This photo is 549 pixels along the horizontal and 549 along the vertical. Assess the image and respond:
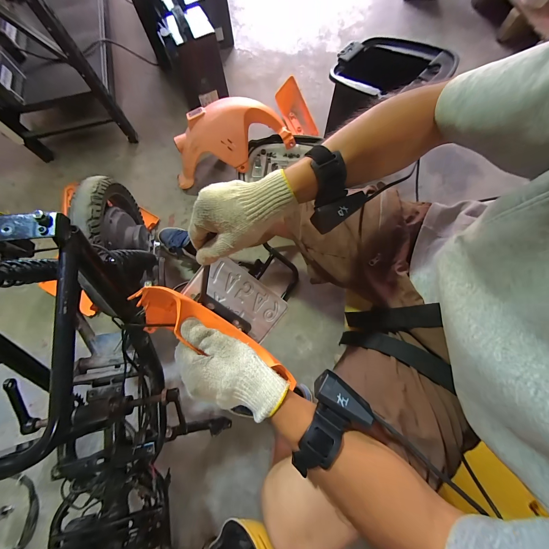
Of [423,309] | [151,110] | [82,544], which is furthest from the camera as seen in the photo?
[151,110]

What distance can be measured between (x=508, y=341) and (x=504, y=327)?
0.057 ft

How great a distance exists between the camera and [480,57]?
49.71 inches

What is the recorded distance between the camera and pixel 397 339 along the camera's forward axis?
0.393 meters

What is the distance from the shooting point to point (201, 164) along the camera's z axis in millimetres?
948

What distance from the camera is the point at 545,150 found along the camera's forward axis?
0.194 meters

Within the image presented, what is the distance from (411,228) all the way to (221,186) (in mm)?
304

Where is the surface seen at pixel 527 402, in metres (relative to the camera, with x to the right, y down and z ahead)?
(0.205, 0.103, 0.194)

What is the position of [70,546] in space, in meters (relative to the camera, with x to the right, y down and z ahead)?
(-0.375, 0.502, 0.442)

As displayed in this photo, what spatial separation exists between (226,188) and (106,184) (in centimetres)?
45.4

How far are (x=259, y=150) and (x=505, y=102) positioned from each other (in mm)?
761

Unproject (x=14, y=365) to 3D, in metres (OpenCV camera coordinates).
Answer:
(-0.462, 0.161, 0.426)

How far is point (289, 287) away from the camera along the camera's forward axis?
79.3cm

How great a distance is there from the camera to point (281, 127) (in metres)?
0.815

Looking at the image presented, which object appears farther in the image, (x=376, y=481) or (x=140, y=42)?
(x=140, y=42)

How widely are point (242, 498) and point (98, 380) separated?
48.5 cm

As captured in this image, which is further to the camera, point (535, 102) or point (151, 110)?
point (151, 110)

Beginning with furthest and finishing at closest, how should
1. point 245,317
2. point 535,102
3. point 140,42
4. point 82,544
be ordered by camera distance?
point 140,42
point 82,544
point 245,317
point 535,102

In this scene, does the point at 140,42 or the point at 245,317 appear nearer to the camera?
the point at 245,317

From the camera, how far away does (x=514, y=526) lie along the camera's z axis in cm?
19.5

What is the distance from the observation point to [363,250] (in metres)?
0.412

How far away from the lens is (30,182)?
3.124ft

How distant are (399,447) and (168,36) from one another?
3.895 ft
